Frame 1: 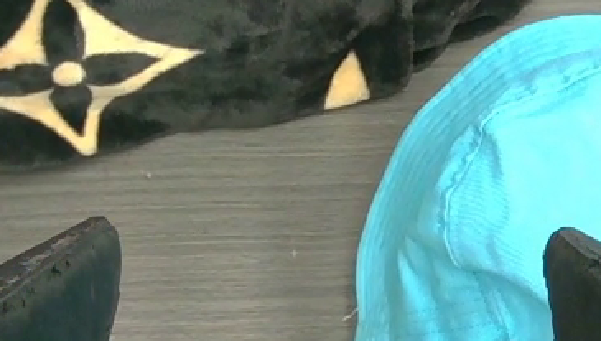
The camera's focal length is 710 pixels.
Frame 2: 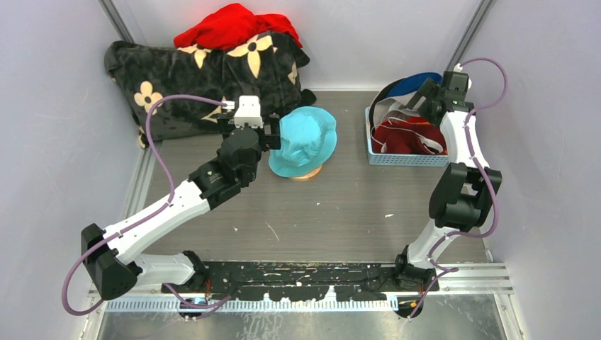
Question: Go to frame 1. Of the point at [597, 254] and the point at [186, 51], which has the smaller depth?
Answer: The point at [597, 254]

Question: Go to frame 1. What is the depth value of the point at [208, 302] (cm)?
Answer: Approximately 46.3 centimetres

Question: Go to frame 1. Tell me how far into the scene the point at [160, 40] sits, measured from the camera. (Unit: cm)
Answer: Approximately 43.0 centimetres

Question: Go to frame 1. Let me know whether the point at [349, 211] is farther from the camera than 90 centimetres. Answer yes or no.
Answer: No

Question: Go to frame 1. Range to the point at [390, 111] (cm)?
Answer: Approximately 52.8 centimetres

